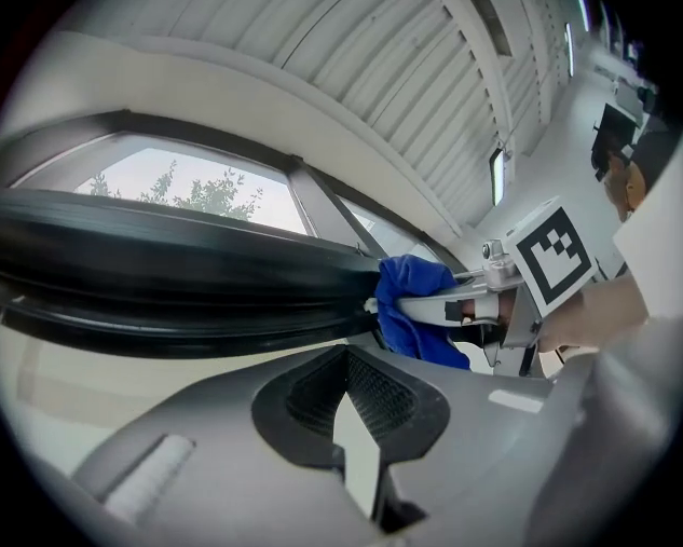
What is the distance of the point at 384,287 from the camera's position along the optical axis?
0.181 m

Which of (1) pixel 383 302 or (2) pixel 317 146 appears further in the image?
(2) pixel 317 146

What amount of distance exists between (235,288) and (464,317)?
0.193 metres

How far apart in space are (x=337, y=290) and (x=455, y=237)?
2.954 meters

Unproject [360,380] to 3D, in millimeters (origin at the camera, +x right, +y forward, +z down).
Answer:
(11, 87, 64)

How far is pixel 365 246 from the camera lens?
28.3cm

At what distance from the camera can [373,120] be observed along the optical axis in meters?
0.917

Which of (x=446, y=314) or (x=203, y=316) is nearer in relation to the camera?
(x=203, y=316)

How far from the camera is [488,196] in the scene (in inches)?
86.14

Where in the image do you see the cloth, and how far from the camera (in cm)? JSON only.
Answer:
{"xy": [414, 277], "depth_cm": 15.3}

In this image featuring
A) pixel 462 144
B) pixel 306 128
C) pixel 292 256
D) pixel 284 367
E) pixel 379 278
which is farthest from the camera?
pixel 462 144

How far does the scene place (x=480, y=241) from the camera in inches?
92.31

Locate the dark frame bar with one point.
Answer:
(191, 278)

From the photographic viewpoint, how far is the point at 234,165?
0.596 meters

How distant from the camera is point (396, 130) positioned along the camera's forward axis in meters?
1.016

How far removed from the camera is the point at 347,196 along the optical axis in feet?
3.325

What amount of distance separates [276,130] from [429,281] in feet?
3.079

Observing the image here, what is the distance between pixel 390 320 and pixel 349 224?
8.67 inches

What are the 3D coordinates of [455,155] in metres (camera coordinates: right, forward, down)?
(1.295, 1.364, -1.333)
